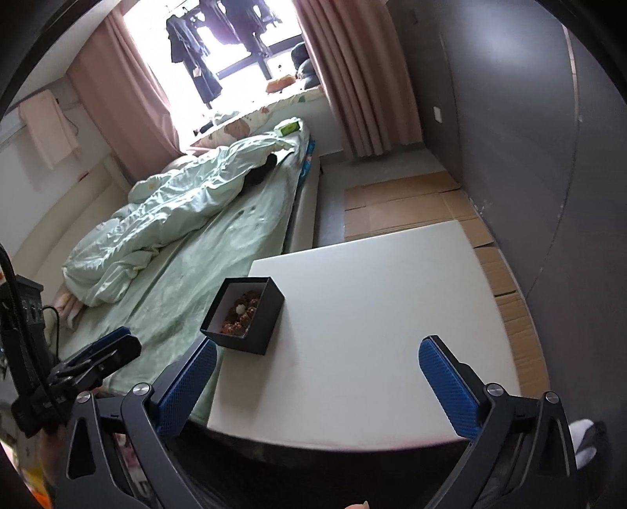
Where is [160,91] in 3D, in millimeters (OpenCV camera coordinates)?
(-1265, -1433, 1233)

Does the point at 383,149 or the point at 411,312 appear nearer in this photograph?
the point at 411,312

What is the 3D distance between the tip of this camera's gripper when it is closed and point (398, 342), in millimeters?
208

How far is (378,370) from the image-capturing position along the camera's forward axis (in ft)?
0.921

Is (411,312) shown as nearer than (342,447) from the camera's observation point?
No

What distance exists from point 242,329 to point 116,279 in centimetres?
79.0

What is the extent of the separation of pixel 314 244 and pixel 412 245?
83.8cm

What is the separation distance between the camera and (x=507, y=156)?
0.545 m

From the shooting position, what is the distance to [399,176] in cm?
137.7

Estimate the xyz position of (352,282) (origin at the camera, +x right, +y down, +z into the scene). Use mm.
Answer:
(58, 23, 394)

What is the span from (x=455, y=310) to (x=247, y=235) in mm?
529

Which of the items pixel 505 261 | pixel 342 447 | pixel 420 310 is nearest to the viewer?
pixel 342 447

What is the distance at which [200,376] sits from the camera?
0.089 meters

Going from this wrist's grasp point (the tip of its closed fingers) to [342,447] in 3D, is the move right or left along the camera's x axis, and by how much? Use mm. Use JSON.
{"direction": "right", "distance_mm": 29}

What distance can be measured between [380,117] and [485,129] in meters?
0.907

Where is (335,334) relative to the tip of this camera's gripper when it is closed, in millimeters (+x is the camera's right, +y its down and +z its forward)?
(25, 58, 212)

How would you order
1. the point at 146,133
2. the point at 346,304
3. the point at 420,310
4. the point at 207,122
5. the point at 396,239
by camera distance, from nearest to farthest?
the point at 420,310
the point at 346,304
the point at 396,239
the point at 146,133
the point at 207,122

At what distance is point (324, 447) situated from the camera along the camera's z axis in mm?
230

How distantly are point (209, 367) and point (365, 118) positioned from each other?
5.546 feet

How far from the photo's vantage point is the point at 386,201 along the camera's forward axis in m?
1.243

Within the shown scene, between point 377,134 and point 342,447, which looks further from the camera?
point 377,134

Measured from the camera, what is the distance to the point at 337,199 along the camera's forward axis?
4.695 feet

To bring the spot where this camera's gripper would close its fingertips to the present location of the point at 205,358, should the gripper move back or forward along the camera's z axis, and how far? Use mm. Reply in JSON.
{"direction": "back", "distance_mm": 34}

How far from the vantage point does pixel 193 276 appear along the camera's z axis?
22.77 inches

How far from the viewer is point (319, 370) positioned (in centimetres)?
31.0

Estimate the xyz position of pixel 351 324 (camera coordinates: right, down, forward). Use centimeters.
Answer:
(5.0, 8.0, 34.3)

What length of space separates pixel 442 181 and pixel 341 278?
117.1 cm
